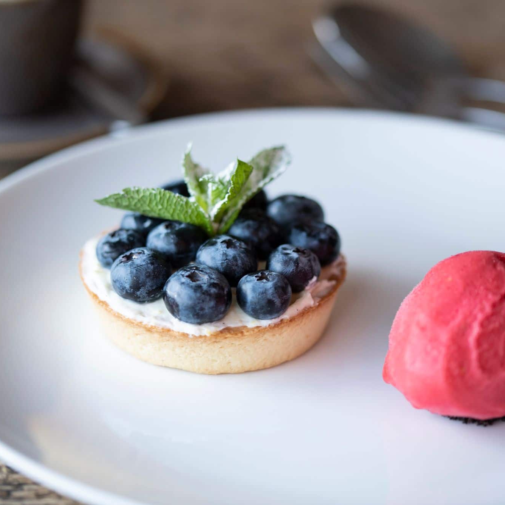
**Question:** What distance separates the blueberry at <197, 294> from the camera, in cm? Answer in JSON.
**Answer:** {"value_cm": 28.0}

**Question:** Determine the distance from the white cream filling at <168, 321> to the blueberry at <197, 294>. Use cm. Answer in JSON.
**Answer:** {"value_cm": 1.6}

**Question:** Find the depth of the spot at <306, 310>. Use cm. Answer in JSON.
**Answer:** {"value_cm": 29.9}

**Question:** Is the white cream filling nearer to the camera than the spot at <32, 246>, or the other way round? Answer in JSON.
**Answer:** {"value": "white cream filling"}

